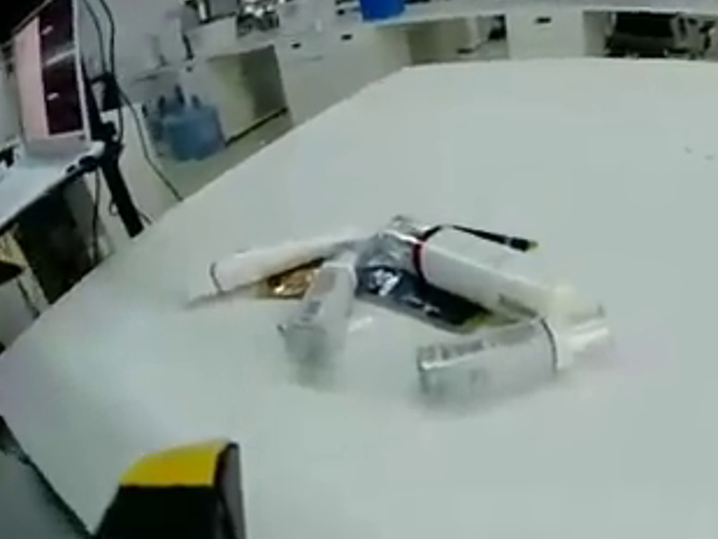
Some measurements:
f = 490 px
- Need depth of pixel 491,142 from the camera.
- Pixel 491,142 sits about 62.2 centimetres away.
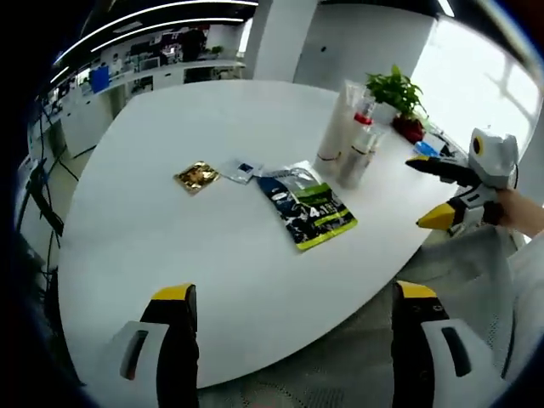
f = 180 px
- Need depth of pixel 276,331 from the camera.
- Pixel 276,331 sits about 15.5 centimetres away.
